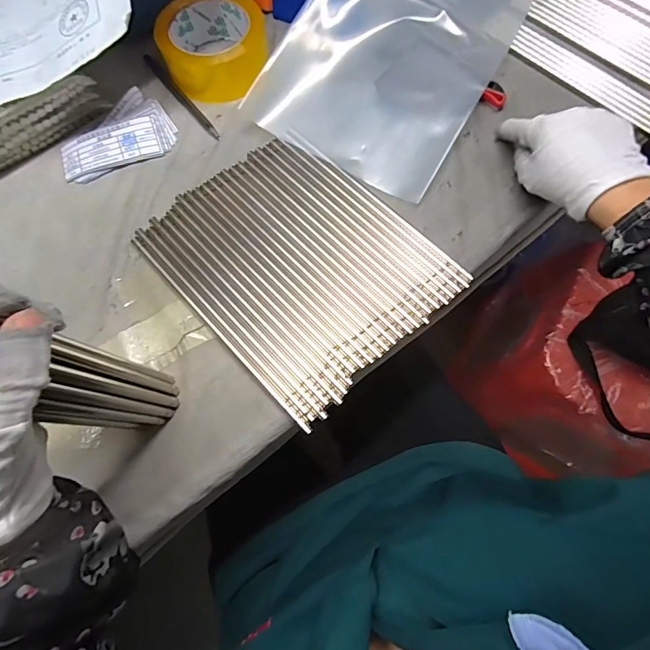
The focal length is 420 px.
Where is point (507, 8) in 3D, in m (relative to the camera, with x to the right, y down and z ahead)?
(0.203, -0.352, 0.445)

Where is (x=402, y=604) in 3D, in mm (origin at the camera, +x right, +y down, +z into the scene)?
(38, 134, 217)

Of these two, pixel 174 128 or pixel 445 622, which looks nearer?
pixel 445 622

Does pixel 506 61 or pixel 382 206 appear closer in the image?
pixel 382 206

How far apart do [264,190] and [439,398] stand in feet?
1.006

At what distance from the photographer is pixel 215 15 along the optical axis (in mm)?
429

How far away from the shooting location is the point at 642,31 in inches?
17.22

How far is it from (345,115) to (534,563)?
1.267ft

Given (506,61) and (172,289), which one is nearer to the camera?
(172,289)

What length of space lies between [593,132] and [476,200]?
101 millimetres

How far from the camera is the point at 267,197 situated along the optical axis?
38.8cm

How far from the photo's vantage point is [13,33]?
0.373 meters

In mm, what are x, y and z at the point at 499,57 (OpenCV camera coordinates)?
(172, -265, 400)

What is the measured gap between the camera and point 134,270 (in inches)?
14.68

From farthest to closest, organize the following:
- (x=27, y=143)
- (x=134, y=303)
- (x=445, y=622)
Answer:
(x=27, y=143) > (x=134, y=303) > (x=445, y=622)

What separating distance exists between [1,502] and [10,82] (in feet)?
1.188

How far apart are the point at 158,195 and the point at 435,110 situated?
275 mm

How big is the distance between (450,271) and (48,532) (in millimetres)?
319

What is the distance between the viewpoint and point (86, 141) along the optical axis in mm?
404

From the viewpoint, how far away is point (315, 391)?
1.094 feet

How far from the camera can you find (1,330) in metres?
0.171

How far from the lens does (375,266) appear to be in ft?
1.199

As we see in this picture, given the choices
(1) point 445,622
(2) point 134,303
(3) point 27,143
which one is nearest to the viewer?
(1) point 445,622
